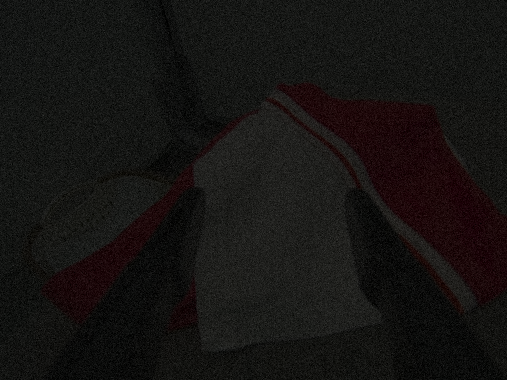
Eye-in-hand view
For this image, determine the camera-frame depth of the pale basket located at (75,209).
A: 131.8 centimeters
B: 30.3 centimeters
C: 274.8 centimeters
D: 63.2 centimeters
D
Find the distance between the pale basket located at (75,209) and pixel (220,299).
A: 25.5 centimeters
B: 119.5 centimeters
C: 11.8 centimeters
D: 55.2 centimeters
D
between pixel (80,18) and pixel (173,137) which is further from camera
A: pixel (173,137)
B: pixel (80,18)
A
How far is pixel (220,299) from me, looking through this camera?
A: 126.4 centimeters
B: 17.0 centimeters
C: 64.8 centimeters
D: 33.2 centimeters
B
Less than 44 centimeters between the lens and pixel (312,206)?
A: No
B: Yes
B
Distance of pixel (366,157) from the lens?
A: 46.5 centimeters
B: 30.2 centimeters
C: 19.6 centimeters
C
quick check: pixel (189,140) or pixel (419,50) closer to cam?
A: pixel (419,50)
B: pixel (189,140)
A
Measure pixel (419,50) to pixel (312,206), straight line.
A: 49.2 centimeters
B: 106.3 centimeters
A
